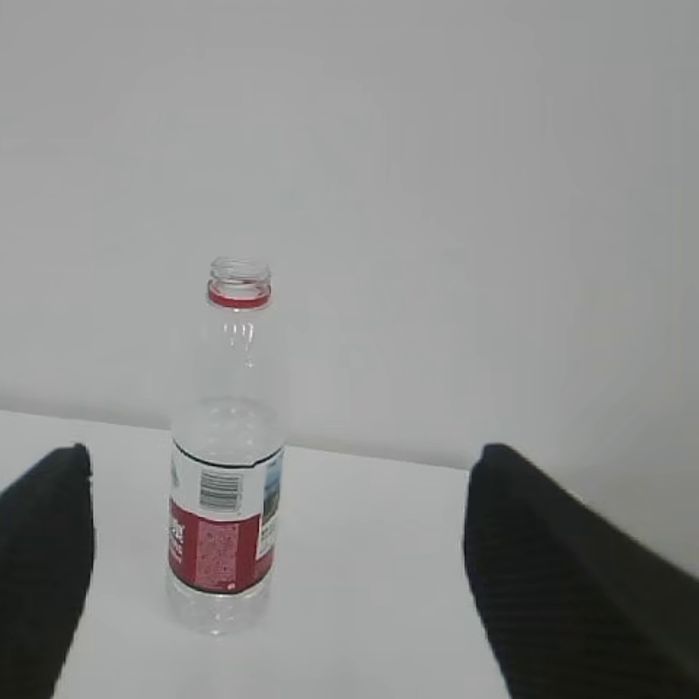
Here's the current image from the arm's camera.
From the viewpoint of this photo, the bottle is 14 inches away.
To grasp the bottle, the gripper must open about 2 inches.
